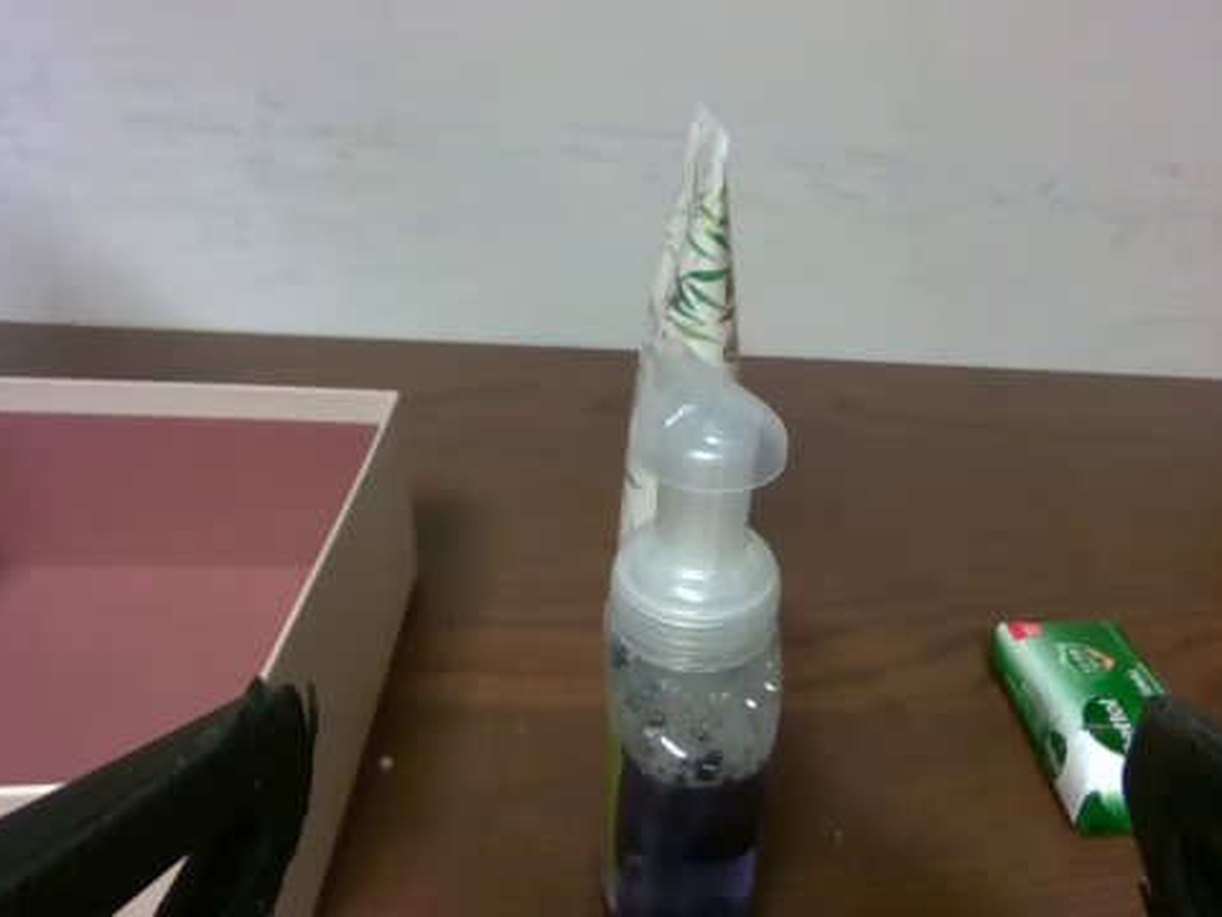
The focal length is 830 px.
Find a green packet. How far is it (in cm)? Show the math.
Position in the image: (1070, 671)
Opposite edges: (1033, 743), (1159, 682)
Span in pixels = √((1159 − 1033)² + (743 − 682)²) = 140 px
Actual span ≈ 5.4 cm
Distance from the camera = focal length × actual span / span in pixels = 830 × 5.4 / 140 = 32.0 cm
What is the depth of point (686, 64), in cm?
51.4
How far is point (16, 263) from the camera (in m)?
0.547
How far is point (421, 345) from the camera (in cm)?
59.5
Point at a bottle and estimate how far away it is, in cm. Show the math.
Position in the image: (691, 615)
Opposite edges: (606, 628), (777, 631)
Span in pixels = √((777 − 606)² + (631 − 628)²) = 171 px
Actual span ≈ 4.1 cm
Distance from the camera = focal length × actual span / span in pixels = 830 × 4.1 / 171 = 19.9 cm
